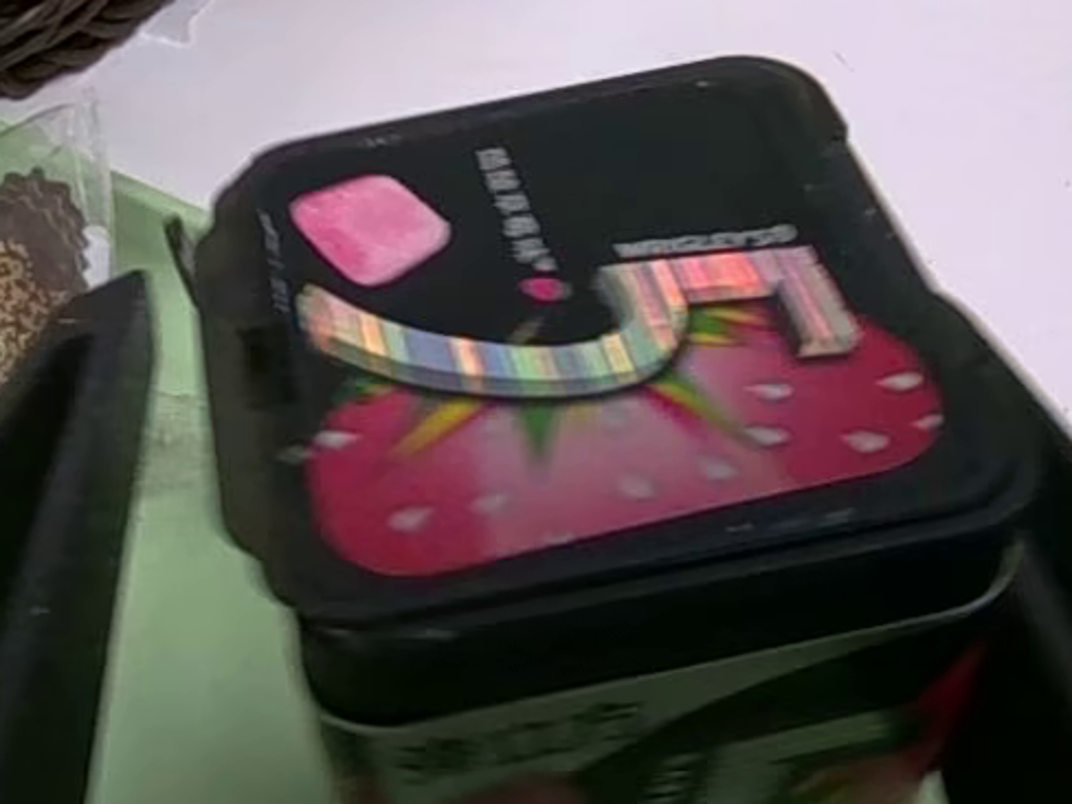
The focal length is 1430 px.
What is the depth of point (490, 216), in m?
0.091
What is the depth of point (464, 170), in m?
0.094
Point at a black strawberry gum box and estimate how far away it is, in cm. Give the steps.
Location: (613, 414)
Edges: (300, 627), (1035, 464)
Size in pixels = sqrt((1035 - 300)**2 + (627 - 464)**2) = 753 px
Real size ~ 4.1 cm
Distance = focal length * real size / size in pixels = 1430 * 4.1 / 753 = 7.8 cm
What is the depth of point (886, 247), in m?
0.087
